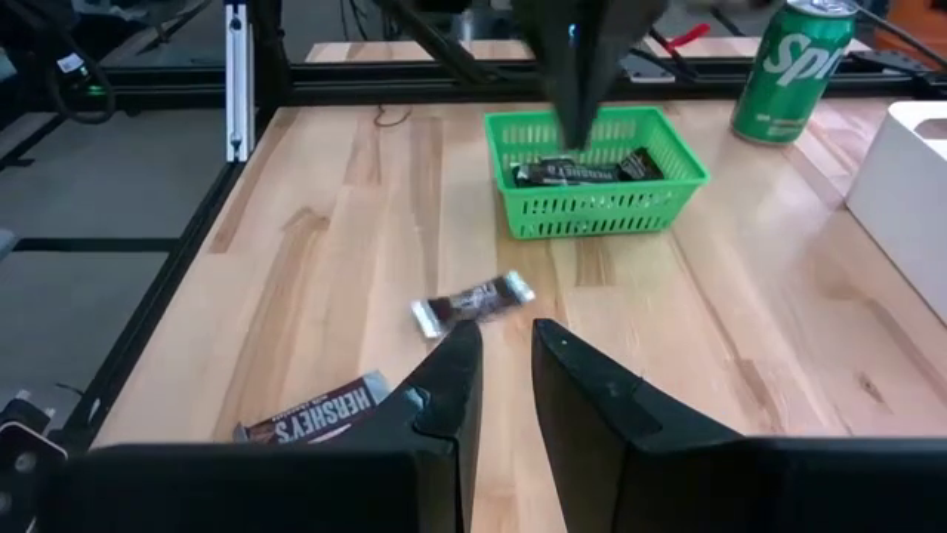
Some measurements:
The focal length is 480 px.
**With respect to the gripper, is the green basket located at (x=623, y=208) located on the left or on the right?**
right

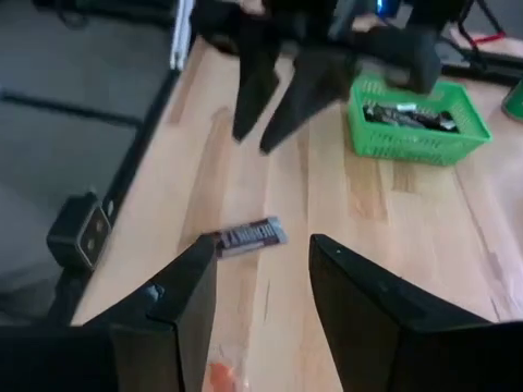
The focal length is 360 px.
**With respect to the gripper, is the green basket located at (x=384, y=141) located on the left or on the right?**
right

